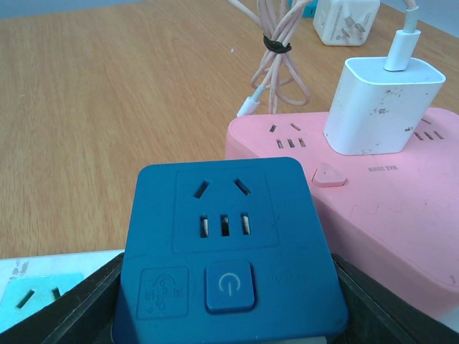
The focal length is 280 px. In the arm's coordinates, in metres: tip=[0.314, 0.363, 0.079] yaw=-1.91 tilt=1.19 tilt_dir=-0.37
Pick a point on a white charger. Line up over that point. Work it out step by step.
White charger: at (379, 107)
Spot straight below the gripper: (229, 269)
Offset right in the picture ≈ 0.067 m
Offset up in the picture ≈ 0.067 m
Picture right, in the arm's axes = (cos(yaw), sin(yaw)) = (cos(-1.91), sin(-1.91)) = (-0.333, -0.943)
Picture up, in the arm's axes = (-sin(yaw), cos(yaw)) = (0.943, -0.333)
Move = offset right × picture right + offset up × picture up = 0.067 × (-0.333, -0.943) + 0.067 × (0.943, -0.333) = (0.041, -0.085) m
Target = tip + move = (0.314, 0.363) + (0.041, -0.085) = (0.355, 0.278) m
Distance to move = √(0.041² + (-0.085)²) = 0.094 m
Lined up already (within 0.02 m)? 0.094 ≥ 0.02, so no
